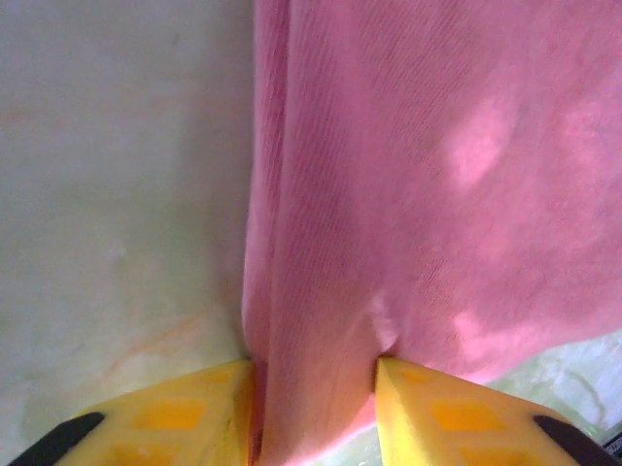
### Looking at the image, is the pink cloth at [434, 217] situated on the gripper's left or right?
right

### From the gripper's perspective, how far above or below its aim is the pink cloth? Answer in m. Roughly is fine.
0.03 meters up

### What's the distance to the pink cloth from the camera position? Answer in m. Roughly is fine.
0.10 meters

